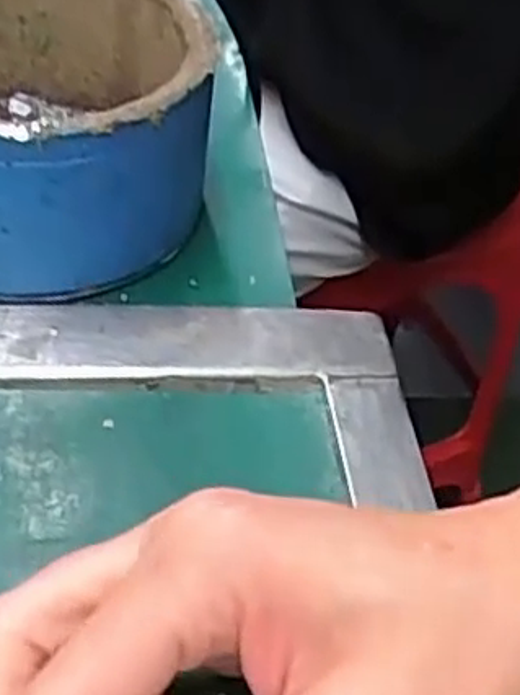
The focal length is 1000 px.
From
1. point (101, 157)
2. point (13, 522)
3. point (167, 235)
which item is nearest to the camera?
point (13, 522)

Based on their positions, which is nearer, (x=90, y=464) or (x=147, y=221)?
(x=90, y=464)

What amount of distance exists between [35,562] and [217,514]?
3.84 inches

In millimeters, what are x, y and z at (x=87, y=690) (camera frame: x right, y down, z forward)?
(-30, 59, 167)

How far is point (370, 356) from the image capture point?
324 mm

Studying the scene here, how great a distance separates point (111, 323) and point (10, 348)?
1.29 inches

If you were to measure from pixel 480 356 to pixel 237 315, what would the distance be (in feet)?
3.141

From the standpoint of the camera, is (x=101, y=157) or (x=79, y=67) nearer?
(x=101, y=157)

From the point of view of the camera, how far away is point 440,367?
57.24 inches

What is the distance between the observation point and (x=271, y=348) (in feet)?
1.044

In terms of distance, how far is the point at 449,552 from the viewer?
18.6cm

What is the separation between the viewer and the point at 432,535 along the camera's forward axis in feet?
0.627

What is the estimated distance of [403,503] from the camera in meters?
0.283

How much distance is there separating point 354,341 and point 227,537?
157 millimetres

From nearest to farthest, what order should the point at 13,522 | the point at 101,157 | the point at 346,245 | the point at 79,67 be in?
1. the point at 13,522
2. the point at 101,157
3. the point at 79,67
4. the point at 346,245

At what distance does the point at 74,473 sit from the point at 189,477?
3.3cm

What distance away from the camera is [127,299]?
0.329 meters

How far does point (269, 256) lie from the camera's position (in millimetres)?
354

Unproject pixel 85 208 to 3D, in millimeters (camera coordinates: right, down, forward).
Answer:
(-52, -41, 305)

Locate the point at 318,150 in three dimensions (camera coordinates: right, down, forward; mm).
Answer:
(43, -144, 768)

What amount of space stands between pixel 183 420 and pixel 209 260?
70 mm

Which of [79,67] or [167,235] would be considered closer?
[167,235]

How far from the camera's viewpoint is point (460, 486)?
1.243 metres
